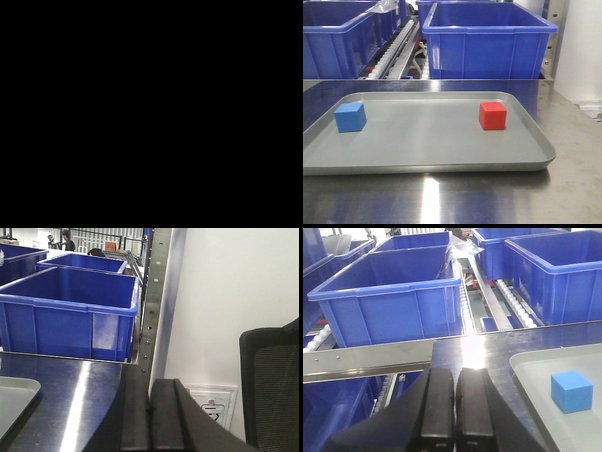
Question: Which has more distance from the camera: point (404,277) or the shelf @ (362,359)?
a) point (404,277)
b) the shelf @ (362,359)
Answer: a

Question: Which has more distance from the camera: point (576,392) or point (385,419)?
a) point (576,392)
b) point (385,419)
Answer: a

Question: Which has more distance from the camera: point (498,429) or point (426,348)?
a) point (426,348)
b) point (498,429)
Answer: a

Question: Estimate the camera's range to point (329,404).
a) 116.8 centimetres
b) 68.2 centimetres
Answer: a

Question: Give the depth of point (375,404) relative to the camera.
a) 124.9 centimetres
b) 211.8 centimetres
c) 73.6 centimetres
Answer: a

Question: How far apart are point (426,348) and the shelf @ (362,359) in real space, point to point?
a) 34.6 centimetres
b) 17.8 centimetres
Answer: b

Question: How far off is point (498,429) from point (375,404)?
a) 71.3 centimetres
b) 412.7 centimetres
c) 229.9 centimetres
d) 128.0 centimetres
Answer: d

